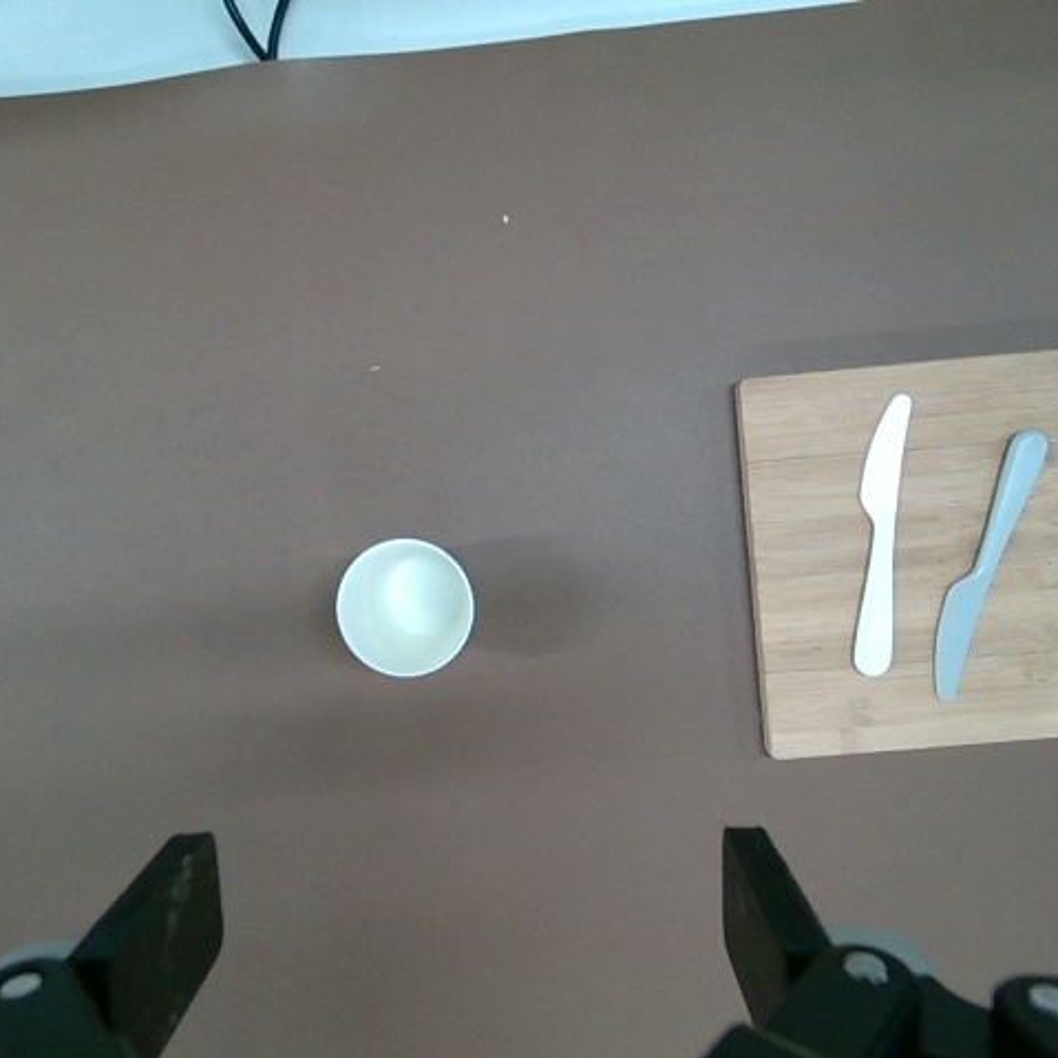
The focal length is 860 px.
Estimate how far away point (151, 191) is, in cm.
55.9
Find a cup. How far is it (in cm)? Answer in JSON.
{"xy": [405, 595], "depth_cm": 55.1}
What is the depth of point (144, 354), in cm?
55.9
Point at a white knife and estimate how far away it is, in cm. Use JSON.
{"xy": [886, 447], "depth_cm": 52.1}
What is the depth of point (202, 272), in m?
0.558
